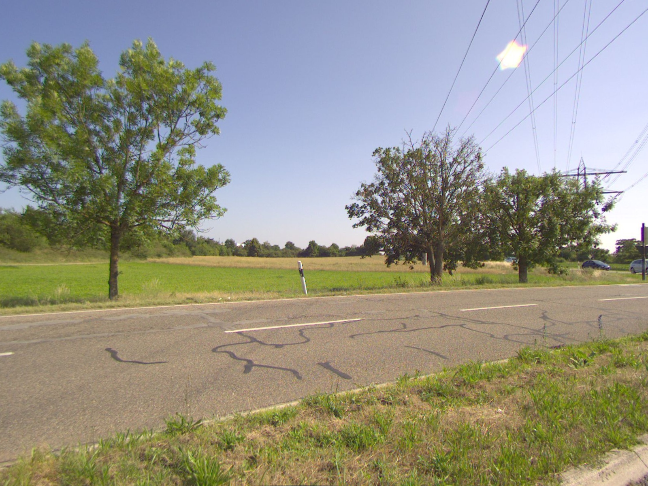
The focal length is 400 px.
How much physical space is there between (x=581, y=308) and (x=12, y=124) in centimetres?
1416

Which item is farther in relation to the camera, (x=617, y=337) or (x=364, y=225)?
(x=364, y=225)

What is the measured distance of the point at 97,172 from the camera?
435 inches

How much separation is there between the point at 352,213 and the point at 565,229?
11.0 meters

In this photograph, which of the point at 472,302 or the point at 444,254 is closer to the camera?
the point at 472,302

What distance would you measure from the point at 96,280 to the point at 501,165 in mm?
22493

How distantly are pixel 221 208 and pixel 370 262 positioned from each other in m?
51.5

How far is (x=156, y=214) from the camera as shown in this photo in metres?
11.0

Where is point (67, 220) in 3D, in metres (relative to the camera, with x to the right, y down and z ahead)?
(-6.47, -0.54, 9.71)

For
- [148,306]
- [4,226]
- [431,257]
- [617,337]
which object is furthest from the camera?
[4,226]

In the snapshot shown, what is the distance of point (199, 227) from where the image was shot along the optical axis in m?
12.7

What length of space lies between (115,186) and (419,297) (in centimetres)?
934

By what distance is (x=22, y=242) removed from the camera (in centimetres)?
5096

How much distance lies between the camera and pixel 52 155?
8.98 m

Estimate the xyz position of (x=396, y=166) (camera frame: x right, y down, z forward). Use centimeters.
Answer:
(359, -367, 2022)

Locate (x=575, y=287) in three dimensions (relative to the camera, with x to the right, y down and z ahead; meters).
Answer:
(9.41, 1.62, 15.50)

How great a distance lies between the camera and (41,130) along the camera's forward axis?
30.3ft

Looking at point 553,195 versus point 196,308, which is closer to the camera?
point 196,308

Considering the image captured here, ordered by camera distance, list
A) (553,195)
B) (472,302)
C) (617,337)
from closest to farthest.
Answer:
(617,337) < (472,302) < (553,195)

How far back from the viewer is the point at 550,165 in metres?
19.7

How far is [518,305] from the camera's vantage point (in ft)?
34.1

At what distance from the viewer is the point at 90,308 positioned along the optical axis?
8.39 metres

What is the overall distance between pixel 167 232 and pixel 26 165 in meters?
3.62
